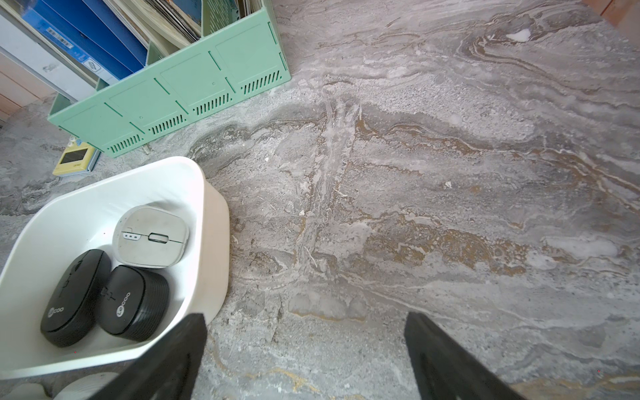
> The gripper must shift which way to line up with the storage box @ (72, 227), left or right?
Left
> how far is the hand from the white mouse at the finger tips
22.8 centimetres
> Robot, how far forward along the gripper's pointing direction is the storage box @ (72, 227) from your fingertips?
17.4 centimetres
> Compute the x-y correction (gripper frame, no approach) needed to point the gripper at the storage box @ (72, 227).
30.2 centimetres to the left / 7.2 centimetres down
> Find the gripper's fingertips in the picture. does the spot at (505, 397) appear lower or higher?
Lower
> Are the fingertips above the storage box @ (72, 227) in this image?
No
